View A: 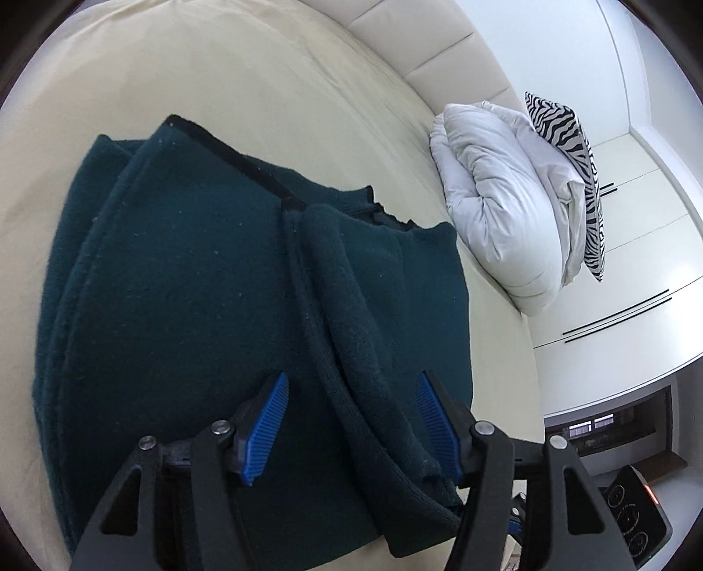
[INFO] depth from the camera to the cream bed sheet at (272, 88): 210 millimeters
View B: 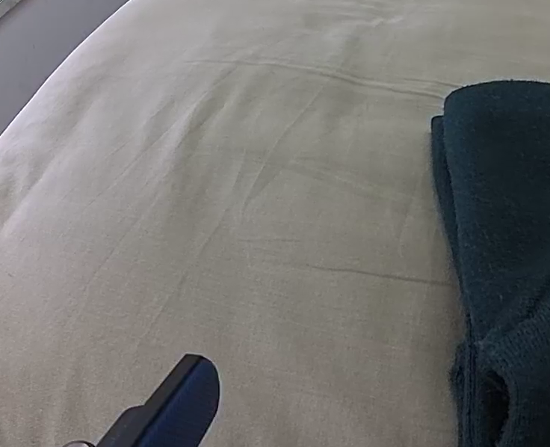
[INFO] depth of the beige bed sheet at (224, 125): 266 millimeters
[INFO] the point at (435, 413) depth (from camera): 145 millimeters
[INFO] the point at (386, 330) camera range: 169 millimeters
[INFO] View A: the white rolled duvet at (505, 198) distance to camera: 458 millimeters
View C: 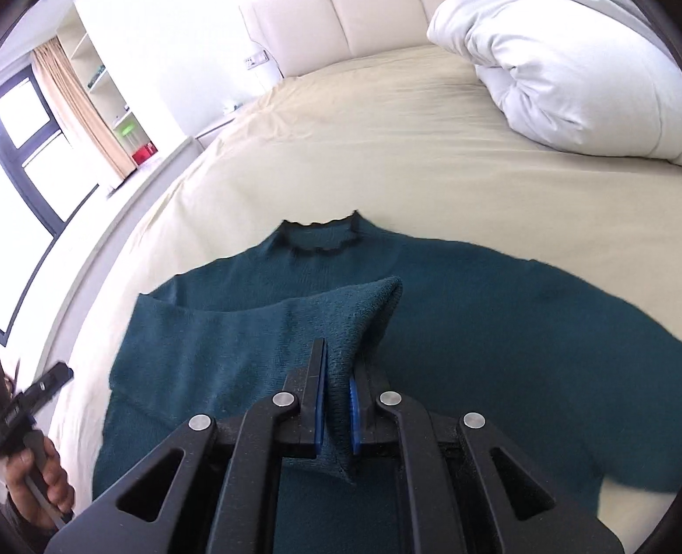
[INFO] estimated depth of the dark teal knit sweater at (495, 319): 150 millimeters
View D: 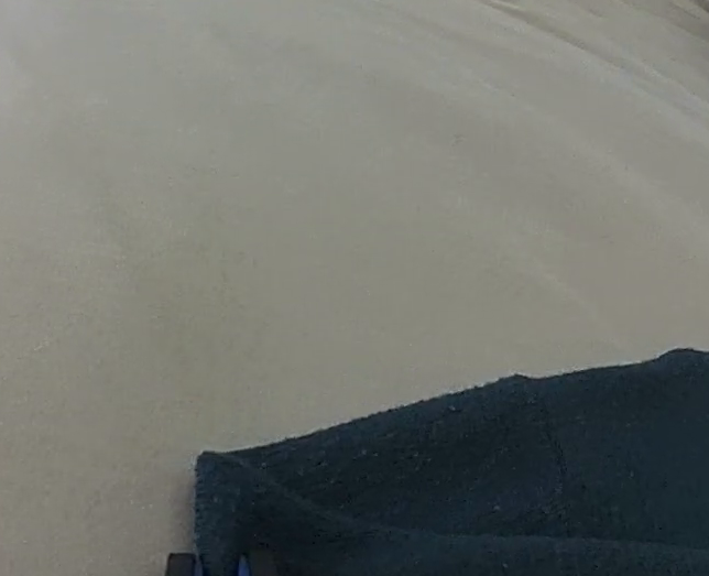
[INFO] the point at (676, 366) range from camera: 182 millimeters
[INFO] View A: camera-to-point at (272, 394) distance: 92 millimeters
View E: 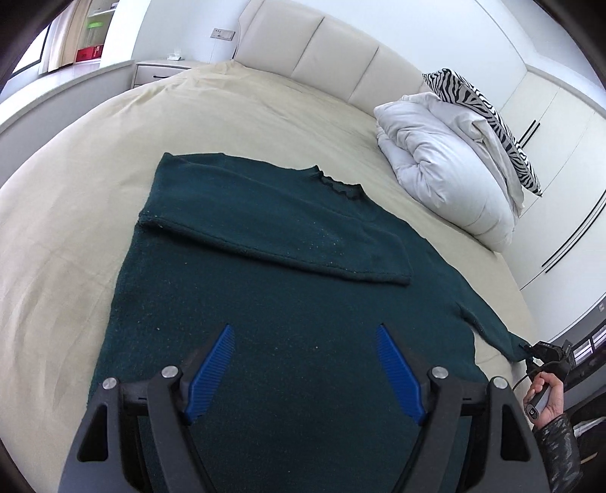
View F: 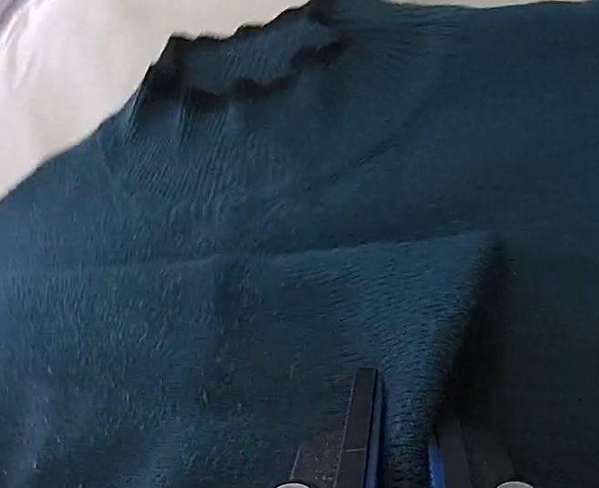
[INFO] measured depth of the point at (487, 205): 119 millimeters
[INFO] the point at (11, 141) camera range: 311 millimeters
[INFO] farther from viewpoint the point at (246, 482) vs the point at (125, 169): the point at (125, 169)
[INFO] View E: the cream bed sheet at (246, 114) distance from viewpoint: 438 millimeters
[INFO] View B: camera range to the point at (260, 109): 270 millimeters
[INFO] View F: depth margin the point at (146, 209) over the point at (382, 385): 89 millimeters
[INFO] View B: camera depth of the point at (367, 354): 165 millimeters
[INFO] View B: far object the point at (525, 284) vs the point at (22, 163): the point at (22, 163)
